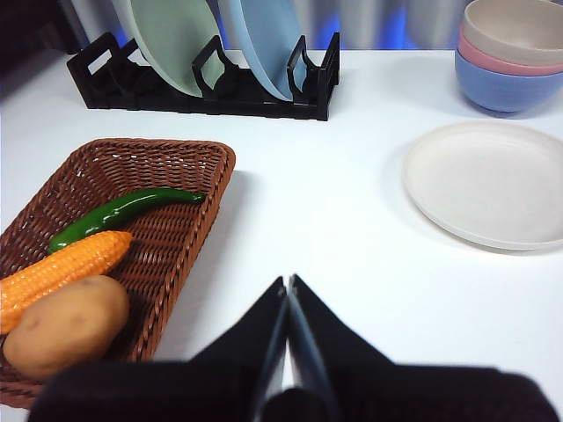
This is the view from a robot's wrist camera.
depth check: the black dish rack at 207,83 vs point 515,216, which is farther The black dish rack at 207,83
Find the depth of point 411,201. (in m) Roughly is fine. Approx. 0.45 m
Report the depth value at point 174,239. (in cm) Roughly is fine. Approx. 42 cm
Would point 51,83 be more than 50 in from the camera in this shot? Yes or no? No
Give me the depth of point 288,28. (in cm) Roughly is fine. Approx. 62 cm
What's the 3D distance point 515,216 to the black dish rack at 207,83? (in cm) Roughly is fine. Approx. 45 cm
